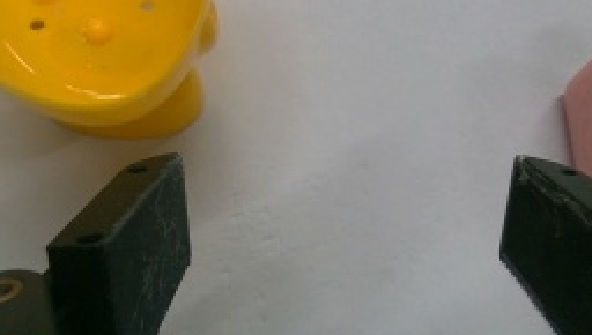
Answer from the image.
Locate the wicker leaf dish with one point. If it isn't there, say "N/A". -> N/A
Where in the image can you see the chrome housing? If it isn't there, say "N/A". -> N/A
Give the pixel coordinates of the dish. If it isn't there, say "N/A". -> column 68, row 17
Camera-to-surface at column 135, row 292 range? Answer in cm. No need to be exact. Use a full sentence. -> The camera is separated from the surface at column 135, row 292 by 8 cm.
